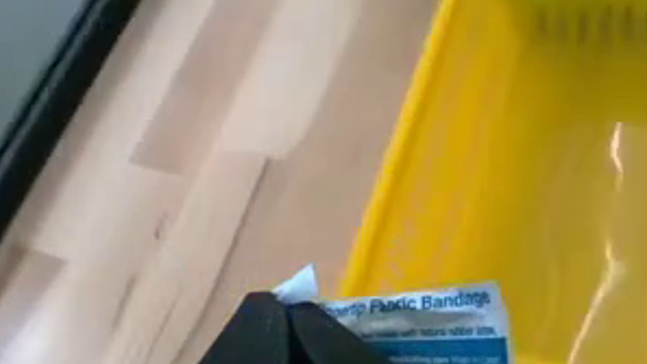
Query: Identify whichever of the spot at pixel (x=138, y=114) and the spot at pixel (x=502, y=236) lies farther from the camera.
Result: the spot at pixel (x=138, y=114)
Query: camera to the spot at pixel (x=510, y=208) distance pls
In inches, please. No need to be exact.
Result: approx. 10 inches
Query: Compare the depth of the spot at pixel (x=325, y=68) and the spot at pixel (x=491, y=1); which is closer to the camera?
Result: the spot at pixel (x=491, y=1)
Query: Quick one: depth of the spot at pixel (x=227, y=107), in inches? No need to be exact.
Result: approx. 13 inches
